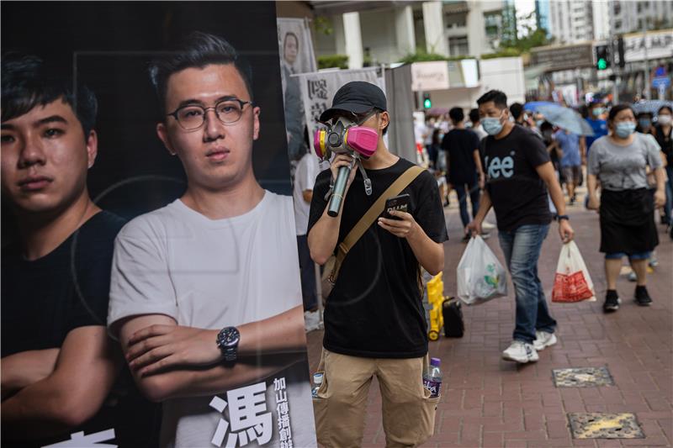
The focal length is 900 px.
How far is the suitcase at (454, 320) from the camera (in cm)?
776.2
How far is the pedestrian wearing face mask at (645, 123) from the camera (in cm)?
1182.8
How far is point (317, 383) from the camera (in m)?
3.625
